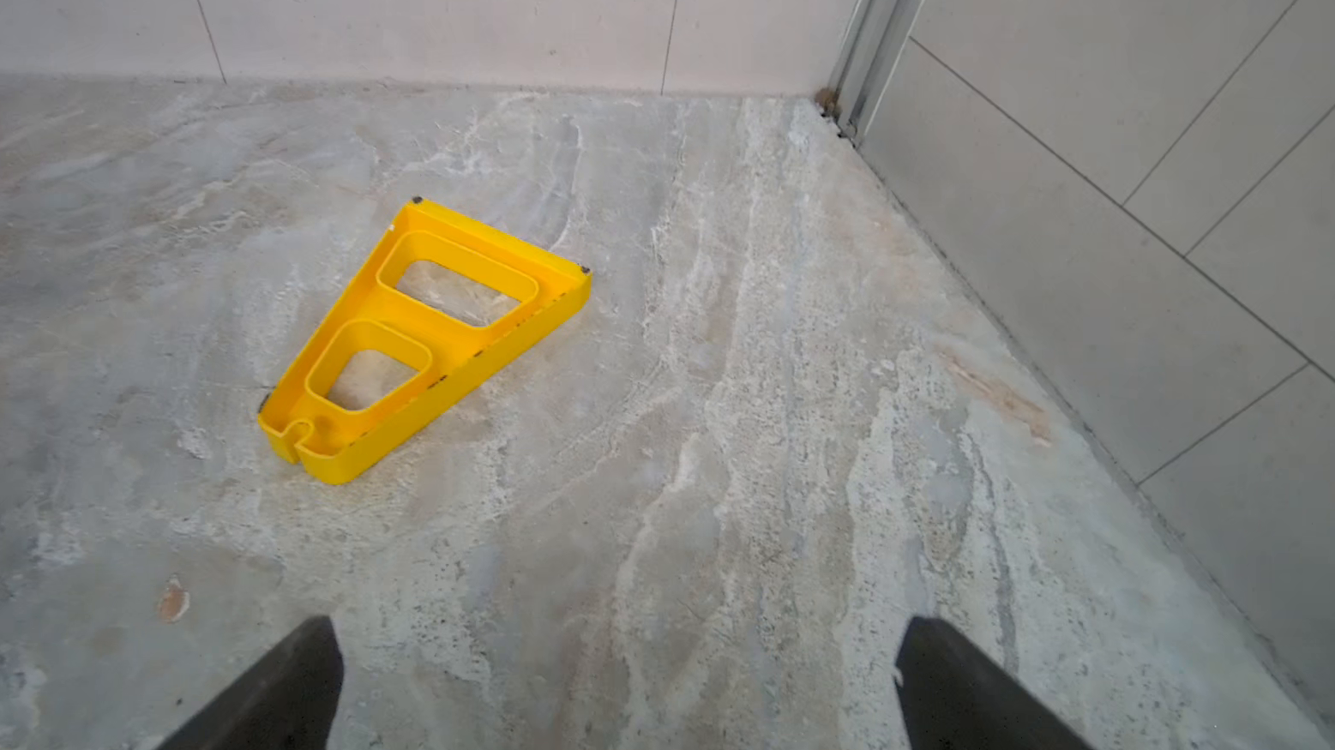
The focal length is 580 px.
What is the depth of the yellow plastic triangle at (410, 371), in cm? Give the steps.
Real size ~ 12.3 cm
Opposite edges: (331, 483), (508, 235)
Size in the image = sqrt((508 - 331)**2 + (483 - 235)**2) = 305 px
Depth = focal length * real size / size in the image = 580 * 12.3 / 305 = 23.4 cm
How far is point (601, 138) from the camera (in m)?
0.379
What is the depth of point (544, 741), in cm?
15.7
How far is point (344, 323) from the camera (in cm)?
23.4
